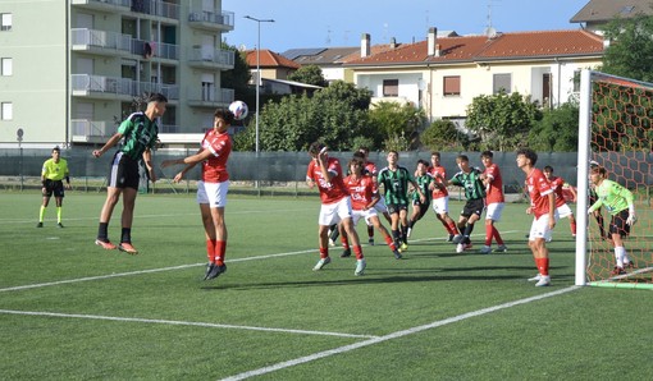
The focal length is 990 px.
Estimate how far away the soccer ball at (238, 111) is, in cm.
1222.7
